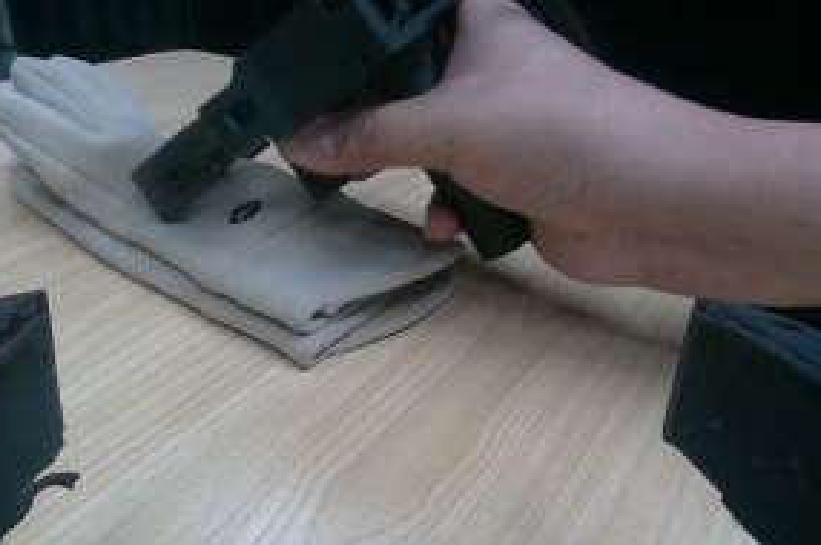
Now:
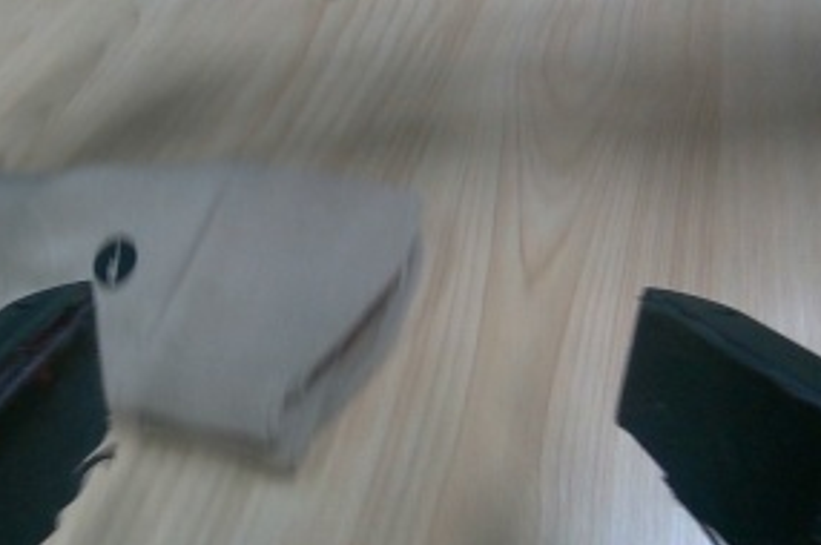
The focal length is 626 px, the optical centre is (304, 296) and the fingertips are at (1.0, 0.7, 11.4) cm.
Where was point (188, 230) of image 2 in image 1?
[294, 213]
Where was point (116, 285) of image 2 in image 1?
[239, 221]
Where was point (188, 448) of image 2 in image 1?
[237, 335]
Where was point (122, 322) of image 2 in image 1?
[232, 238]
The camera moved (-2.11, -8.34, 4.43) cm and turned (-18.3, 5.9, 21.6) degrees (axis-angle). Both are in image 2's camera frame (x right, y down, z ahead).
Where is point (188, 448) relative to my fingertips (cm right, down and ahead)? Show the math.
Match in image 1: (237, 335)
Lens distortion: small
Corrected for the turn = (237, 335) rotated by (18.3, -5.9, -21.6) degrees = (151, 171)
Disparity in y = 171 − 448 = -277 px
Pixels from centre = 171 − 296 = -125 px
Depth = (focal length × move down − pixels from centre × move ahead) ÷ disparity = (626 × (-8.34) − (-125) × 4.43) ÷ (-277) = (-5220.84 − (-553.75)) ÷ (-277) = -4667.09 ÷ (-277) = 16.8 cm
Right of the camera = (x − centre x) × depth ÷ focal length = (188 − 304) × 16.8 ÷ 626 = -3.1 cm
Down from the camera = (y − centre y) × depth ÷ focal length = (448 − 296) × 16.8 ÷ 626 = 4.1 cm
From the fingertips = (right, down, depth) − fingertips = (-3.1, 4.1, 16.8) − (1.0, 0.7, 11.4) = (-4.1, 3.4, 5.4) cm
Between the fingers? no
